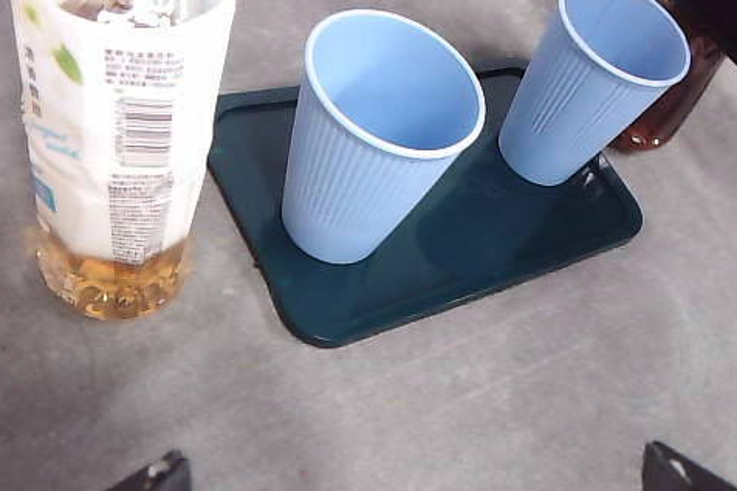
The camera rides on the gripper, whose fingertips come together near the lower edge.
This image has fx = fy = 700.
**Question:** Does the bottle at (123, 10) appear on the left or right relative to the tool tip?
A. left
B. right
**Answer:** A. left

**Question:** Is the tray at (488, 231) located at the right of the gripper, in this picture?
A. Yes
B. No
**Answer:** A. Yes

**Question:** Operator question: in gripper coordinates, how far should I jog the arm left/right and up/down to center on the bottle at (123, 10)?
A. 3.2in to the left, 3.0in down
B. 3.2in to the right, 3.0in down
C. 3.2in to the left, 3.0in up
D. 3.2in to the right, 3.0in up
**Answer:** C. 3.2in to the left, 3.0in up

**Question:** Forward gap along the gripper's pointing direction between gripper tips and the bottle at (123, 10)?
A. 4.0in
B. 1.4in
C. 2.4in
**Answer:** A. 4.0in

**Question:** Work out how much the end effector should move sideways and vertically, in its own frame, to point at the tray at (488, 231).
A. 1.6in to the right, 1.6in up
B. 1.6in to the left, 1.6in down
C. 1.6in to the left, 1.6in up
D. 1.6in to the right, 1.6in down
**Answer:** D. 1.6in to the right, 1.6in down

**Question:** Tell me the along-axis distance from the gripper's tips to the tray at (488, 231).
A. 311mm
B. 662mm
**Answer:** A. 311mm

